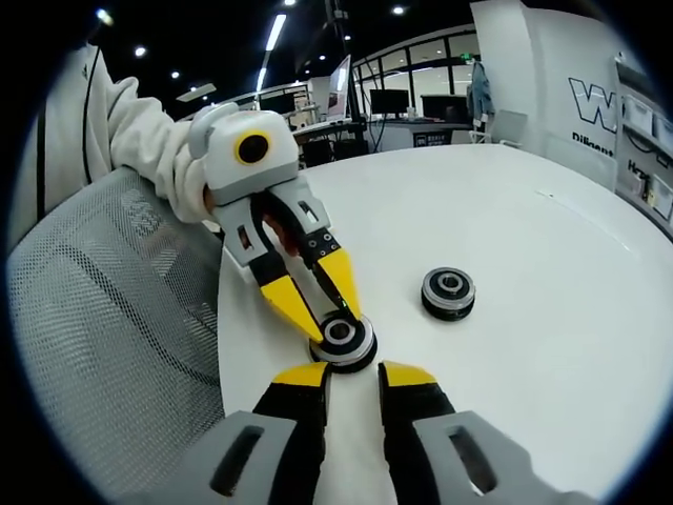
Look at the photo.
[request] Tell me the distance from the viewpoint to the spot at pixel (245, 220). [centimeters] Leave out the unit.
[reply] 15.2
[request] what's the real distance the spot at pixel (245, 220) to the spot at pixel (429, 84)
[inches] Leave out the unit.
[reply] 168.1
